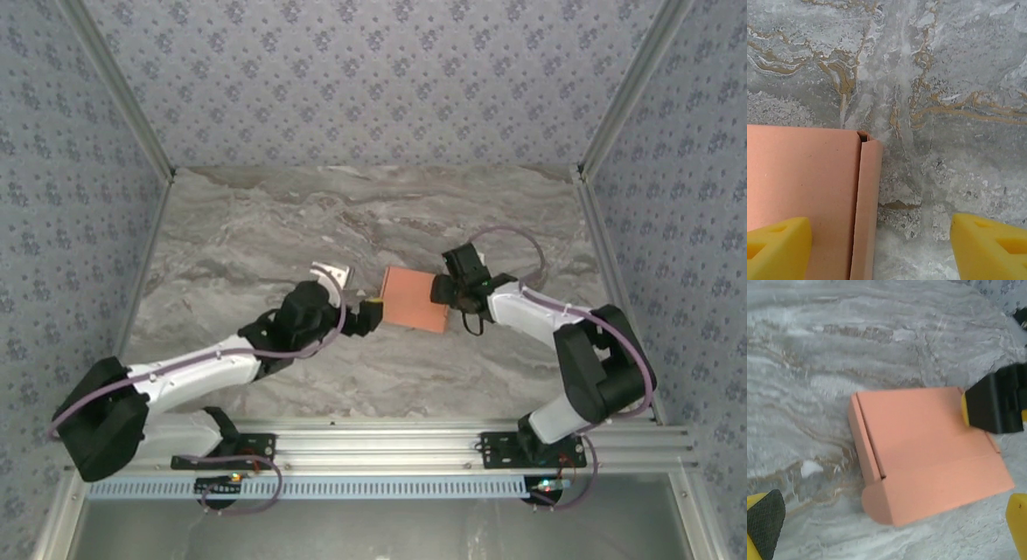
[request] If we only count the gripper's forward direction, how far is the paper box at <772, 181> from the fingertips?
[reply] 0.4 inches
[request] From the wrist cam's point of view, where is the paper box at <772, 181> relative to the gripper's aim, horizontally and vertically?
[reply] 1.8 inches left, 0.6 inches up
